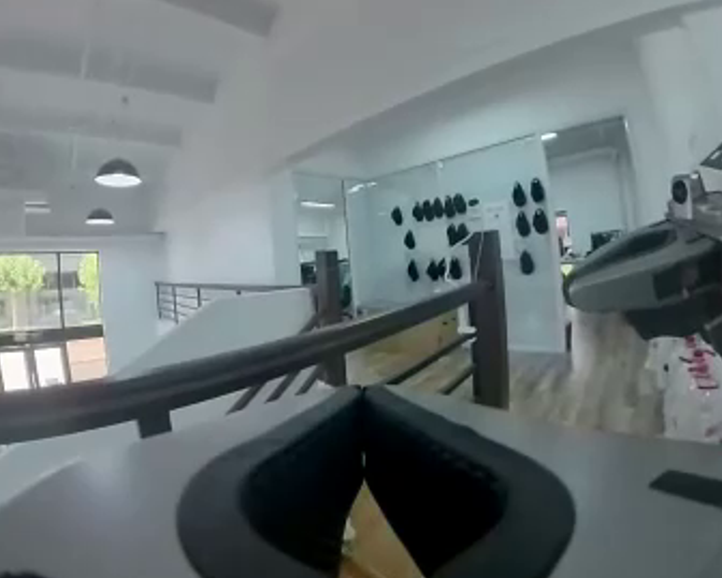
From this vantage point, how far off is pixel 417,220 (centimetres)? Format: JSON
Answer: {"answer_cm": 417.1}
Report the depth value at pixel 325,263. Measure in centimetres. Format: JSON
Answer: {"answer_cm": 264.0}
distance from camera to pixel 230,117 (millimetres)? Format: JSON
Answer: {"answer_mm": 3461}
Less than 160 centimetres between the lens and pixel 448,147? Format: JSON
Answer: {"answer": false}
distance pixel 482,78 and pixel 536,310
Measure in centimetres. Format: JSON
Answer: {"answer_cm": 258.7}
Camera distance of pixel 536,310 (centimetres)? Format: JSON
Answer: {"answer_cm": 335.9}
